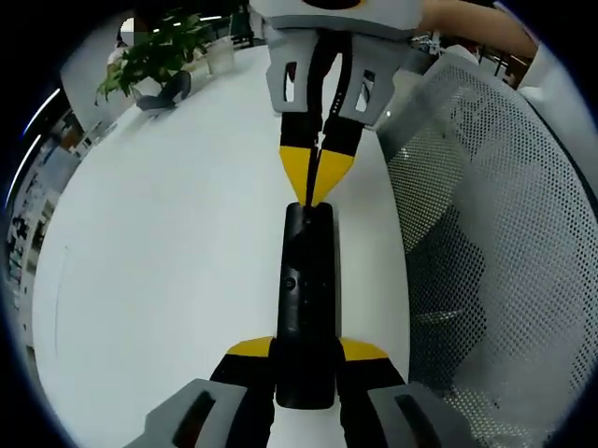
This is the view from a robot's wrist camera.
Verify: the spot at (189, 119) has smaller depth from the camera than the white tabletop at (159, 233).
nope
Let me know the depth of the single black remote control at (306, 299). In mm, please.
around 122 millimeters
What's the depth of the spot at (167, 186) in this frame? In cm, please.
around 20.3 centimeters
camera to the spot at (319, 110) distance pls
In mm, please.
around 111 millimeters
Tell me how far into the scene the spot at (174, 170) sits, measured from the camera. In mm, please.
around 216 millimeters
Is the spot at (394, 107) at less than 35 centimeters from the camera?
yep
